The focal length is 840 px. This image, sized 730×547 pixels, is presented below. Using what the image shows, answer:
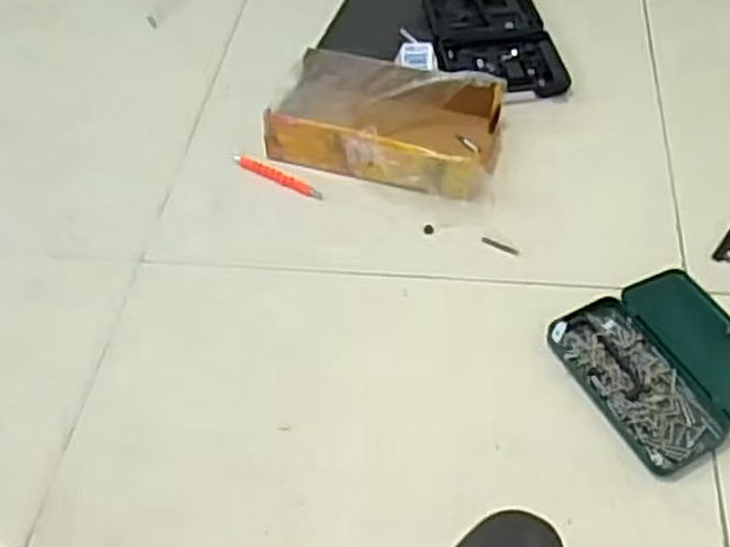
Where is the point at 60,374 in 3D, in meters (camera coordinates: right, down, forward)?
(-0.410, 0.137, 1.182)

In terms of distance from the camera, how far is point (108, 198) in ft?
4.342

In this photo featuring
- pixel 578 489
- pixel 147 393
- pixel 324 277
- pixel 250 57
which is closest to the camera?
pixel 578 489

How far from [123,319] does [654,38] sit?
104.1 centimetres

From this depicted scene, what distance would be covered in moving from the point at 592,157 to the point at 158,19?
88.1cm

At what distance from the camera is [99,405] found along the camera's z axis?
3.567 ft

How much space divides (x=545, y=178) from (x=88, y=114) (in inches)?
30.25

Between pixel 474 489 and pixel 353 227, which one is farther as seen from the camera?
pixel 353 227

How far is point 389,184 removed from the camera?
1.310m

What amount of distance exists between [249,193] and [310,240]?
12.8 cm

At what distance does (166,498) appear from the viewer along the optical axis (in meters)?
1.023

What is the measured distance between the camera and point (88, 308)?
122.5cm

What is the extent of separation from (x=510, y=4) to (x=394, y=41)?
9.64 inches

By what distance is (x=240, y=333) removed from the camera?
3.731 ft

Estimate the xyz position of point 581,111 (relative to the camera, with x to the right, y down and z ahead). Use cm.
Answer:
(36.2, -27.3, 137.7)

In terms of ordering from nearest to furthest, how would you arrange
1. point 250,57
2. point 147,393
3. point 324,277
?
point 147,393 < point 324,277 < point 250,57

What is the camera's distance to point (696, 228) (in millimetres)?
1214

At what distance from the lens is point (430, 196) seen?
1.270 metres

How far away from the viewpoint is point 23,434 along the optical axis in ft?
3.707

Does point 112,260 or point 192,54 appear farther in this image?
point 192,54

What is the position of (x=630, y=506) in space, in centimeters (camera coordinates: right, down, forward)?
(30.7, 27.0, 94.9)

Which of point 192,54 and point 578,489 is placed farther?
point 192,54

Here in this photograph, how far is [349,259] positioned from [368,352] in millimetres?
184
